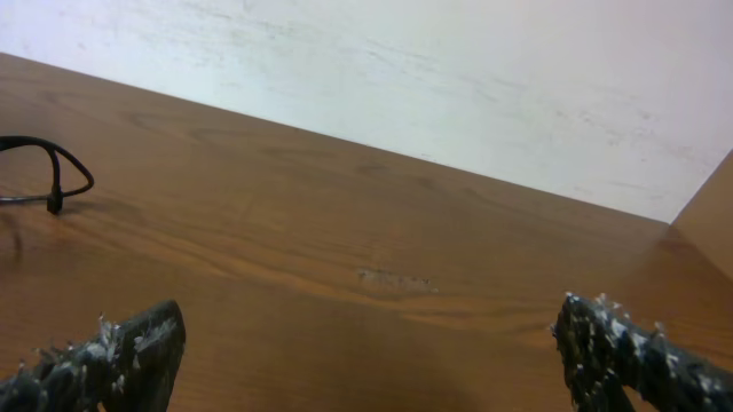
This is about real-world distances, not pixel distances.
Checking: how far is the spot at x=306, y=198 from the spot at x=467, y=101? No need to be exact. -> 0.29 m.
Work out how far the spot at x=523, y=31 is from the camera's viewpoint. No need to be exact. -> 0.50 m.
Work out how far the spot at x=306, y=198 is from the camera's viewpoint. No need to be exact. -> 0.43 m.
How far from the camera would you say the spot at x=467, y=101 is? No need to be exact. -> 0.55 m.
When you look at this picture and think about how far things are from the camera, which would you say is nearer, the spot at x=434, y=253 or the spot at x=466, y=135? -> The spot at x=434, y=253.
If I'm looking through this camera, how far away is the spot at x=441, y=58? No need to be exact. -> 0.52 m.
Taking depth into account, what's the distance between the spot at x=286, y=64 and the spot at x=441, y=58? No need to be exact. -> 0.22 m.
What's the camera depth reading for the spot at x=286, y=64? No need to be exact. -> 0.54 m.
